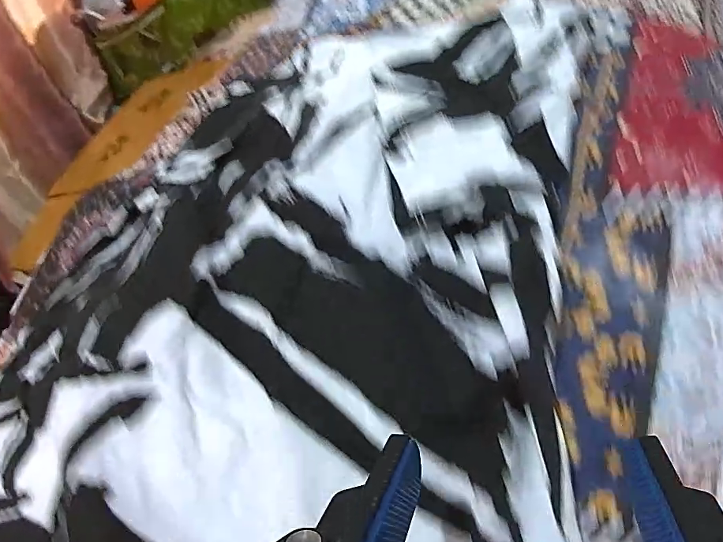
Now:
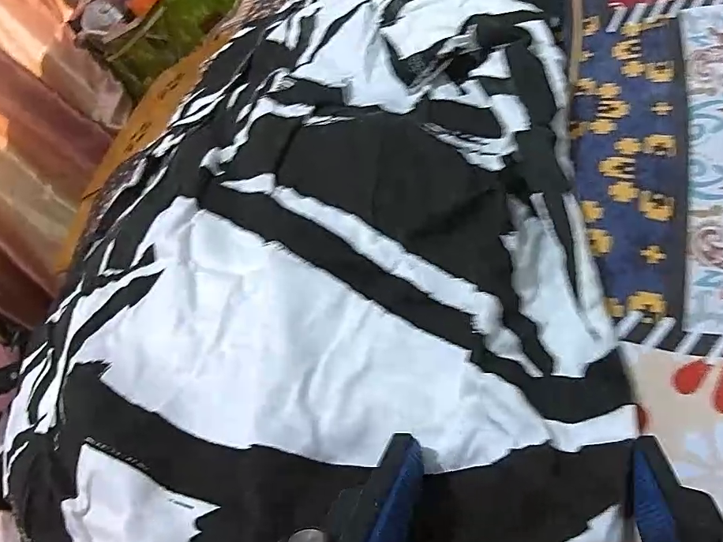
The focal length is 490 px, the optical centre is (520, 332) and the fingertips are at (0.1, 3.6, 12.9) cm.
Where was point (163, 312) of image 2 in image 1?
[165, 444]
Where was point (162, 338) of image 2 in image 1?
[165, 473]
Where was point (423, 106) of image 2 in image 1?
[421, 266]
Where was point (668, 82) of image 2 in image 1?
[651, 291]
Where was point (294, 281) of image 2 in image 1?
[301, 449]
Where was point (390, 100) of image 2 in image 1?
[389, 249]
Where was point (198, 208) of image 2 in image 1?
[193, 324]
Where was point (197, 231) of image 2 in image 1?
[193, 353]
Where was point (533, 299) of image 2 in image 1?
[520, 505]
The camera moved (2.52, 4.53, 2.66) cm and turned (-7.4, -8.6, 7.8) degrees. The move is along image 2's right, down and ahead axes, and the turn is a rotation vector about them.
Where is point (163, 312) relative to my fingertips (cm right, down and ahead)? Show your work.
Match in image 1: (165, 444)
Lens distortion: significant, but it mostly cancels in the depth
Without the rotation = (165, 444) rotated by (7.4, 8.6, -7.8) degrees = (285, 409)
Parallax in x = 285 − 163 = 122 px
Pixels from centre = 285 − 520 = -235 px
Depth = (focal length × move right − pixels from centre × move ahead) / parallax = (490 × 2.52 − (-235) × 2.66) / 122 = (1234.8 − (-625.1)) / 122 = 1859.9 / 122 = 15.2 cm
Right of the camera ≈ -13.8 cm
Down from the camera ≈ -0.8 cm
From the fingertips = (right, down, depth) − fingertips = (-13.8, -0.8, 15.2) − (0.1, 3.6, 12.9) = (-13.9, -4.4, 2.3) cm
Between the fingers? no
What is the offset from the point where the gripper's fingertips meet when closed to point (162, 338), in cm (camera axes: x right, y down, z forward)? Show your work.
Match in image 1: (165, 473)
Lens distortion: significant, but it mostly cancels in the depth
Without the rotation = (165, 473) rotated by (7.4, 8.6, -7.8) degrees = (291, 434)
Parallax in x = 291 − 162 = 129 px
Pixels from centre = 291 − 520 = -229 px
Depth = (focal length × move right − pixels from centre × move ahead) / parallax = (490 × 2.52 − (-229) × 2.66) / 129 = (1234.8 − (-609.14)) / 129 = 1843.94 / 129 = 14.3 cm
Right of the camera ≈ -13.0 cm
Down from the camera ≈ 0.2 cm
From the fingertips = (right, down, depth) − fingertips = (-13.0, 0.2, 14.3) − (0.1, 3.6, 12.9) = (-13.1, -3.4, 1.4) cm
Between the fingers? no
